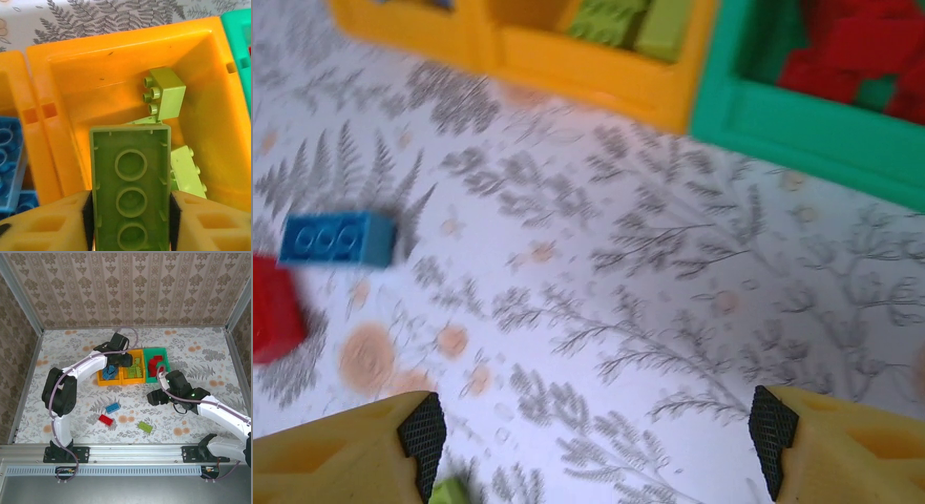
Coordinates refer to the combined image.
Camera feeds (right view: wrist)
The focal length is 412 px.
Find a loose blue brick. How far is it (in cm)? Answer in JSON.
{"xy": [337, 240], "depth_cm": 23.6}
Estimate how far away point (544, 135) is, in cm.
23.7
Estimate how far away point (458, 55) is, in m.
0.223
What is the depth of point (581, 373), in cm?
20.2
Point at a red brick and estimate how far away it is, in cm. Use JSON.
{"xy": [271, 310], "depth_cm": 24.2}
